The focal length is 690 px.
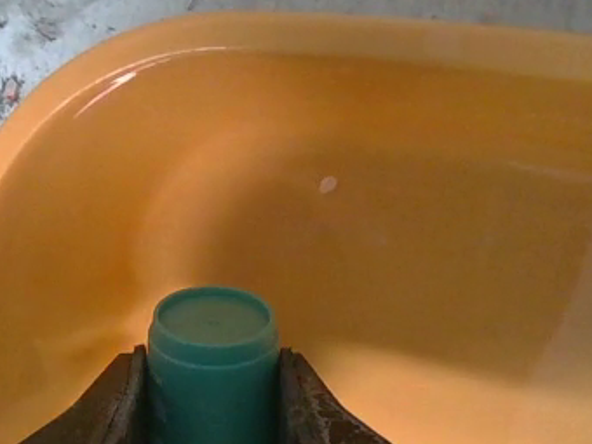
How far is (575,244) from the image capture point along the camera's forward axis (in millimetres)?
151

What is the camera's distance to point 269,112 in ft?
0.49

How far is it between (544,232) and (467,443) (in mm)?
51

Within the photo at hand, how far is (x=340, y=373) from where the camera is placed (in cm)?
16.3

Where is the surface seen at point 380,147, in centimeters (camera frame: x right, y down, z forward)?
(1.8, -1.6, 15.6)

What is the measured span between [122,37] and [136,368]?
59mm

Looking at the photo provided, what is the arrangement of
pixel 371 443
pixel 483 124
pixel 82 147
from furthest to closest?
pixel 483 124 → pixel 82 147 → pixel 371 443

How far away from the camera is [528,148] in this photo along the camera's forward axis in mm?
148

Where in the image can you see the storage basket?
(498, 98)

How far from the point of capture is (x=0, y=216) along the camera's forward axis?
0.375ft

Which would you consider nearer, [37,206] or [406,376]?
[37,206]

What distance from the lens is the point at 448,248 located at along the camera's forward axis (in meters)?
0.16

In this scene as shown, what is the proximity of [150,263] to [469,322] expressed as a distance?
76 millimetres

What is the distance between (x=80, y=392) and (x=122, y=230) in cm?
4.0

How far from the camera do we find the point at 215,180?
163 millimetres

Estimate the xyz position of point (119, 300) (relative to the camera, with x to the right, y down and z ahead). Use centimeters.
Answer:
(-4.3, 1.9, 16.2)

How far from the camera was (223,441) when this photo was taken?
92 mm

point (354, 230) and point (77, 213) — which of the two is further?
point (354, 230)
